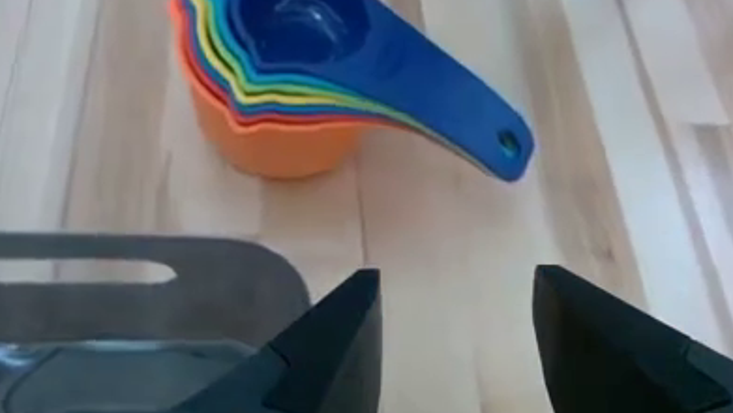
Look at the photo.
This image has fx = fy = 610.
Measured from the camera, the point at (670,151) sits behind the point at (370,318) by 0.247m.
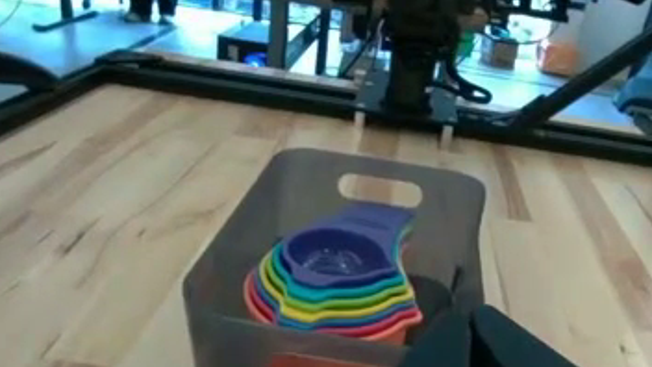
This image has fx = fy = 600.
Measured from the camera, the point at (300,178) sits behind the point at (517,351) by 0.336m.
